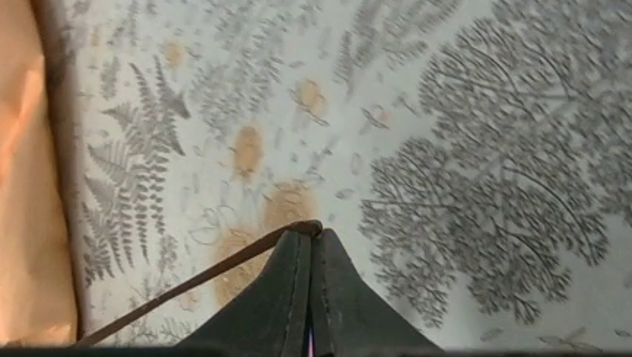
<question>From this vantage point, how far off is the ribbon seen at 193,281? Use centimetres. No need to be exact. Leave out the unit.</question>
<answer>30</answer>
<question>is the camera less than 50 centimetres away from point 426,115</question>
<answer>yes</answer>
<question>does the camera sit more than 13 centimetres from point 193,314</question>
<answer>yes</answer>
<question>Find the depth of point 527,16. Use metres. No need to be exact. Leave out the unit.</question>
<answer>0.18</answer>
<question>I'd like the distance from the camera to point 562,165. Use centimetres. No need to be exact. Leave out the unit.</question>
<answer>17</answer>
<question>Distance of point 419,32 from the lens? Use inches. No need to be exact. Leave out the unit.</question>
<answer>8</answer>
